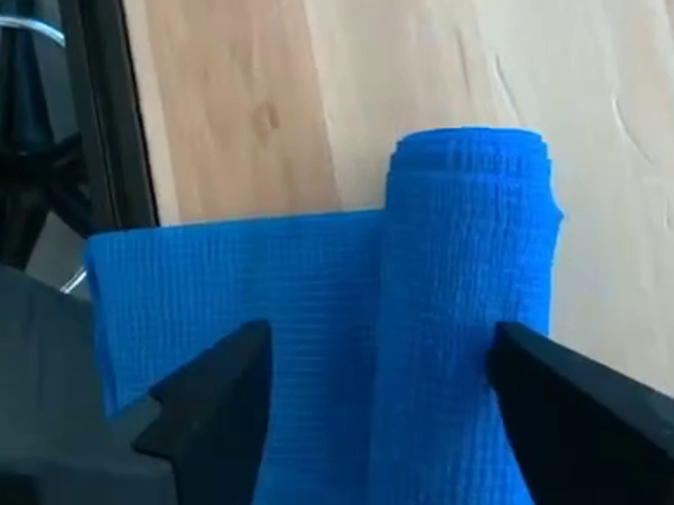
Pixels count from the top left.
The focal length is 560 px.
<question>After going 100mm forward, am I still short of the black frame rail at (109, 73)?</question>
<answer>No.</answer>
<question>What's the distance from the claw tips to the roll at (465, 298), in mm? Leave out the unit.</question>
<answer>19</answer>
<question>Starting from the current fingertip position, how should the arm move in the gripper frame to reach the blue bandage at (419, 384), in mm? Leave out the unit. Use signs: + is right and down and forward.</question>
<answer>(8, 13, 5)</answer>
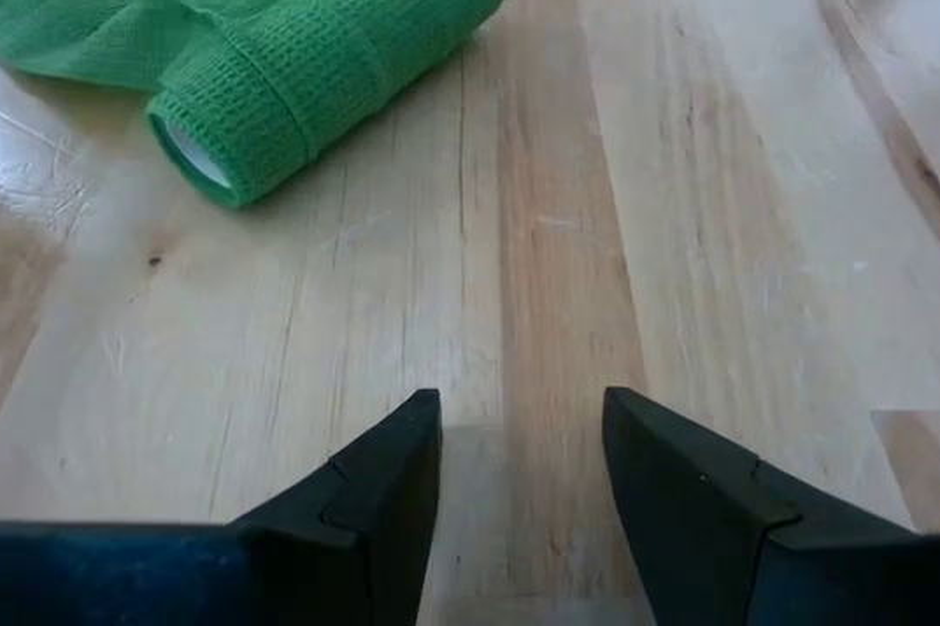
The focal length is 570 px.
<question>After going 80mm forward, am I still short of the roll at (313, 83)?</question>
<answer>No.</answer>
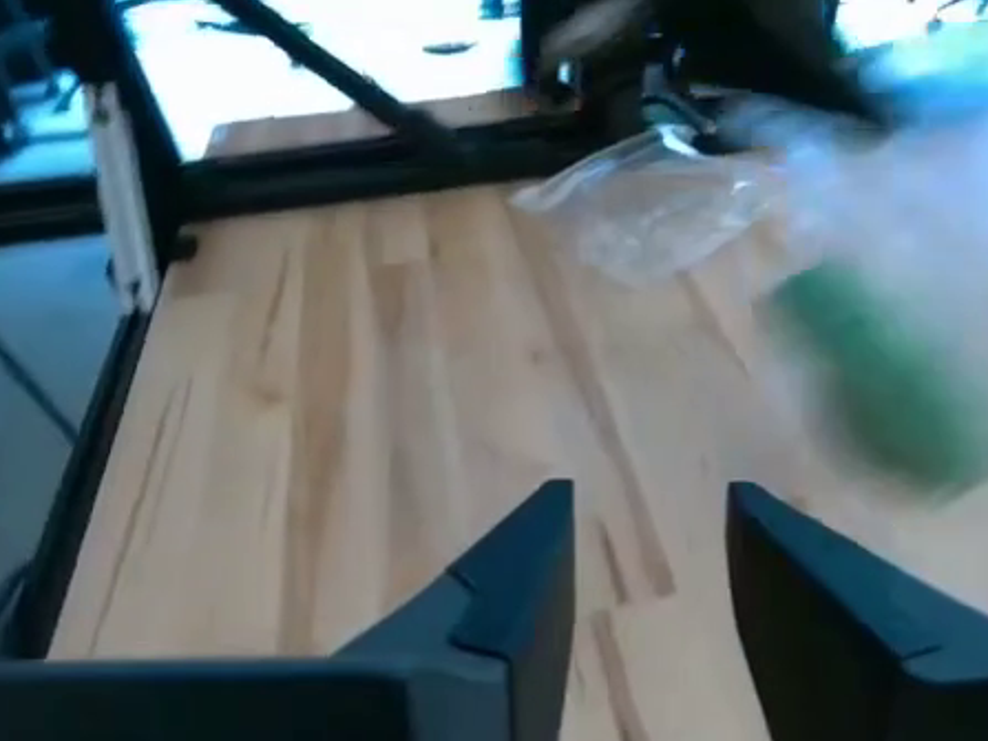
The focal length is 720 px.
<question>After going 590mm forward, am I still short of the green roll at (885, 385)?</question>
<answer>No.</answer>
